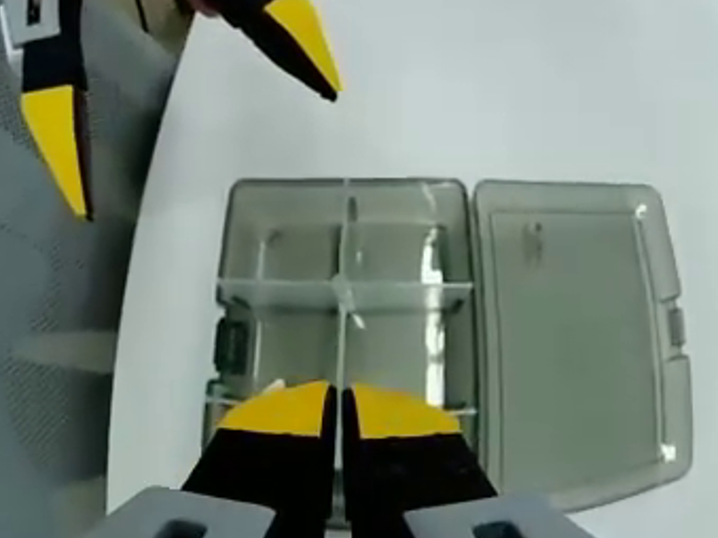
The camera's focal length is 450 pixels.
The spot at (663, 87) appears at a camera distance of 27.1 centimeters.
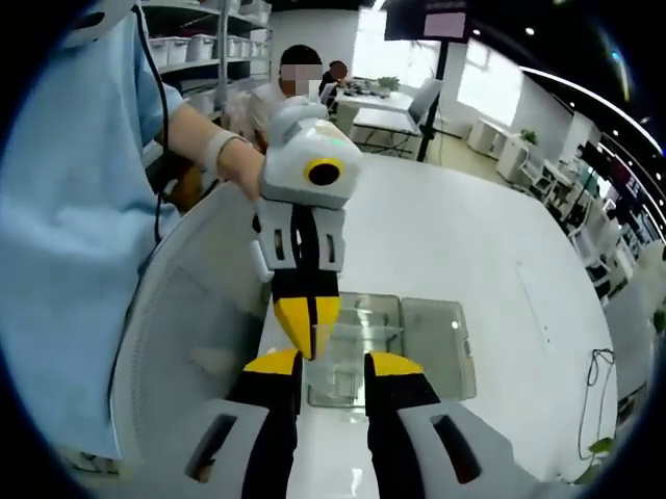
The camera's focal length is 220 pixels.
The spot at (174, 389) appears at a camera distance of 18.0 centimeters.
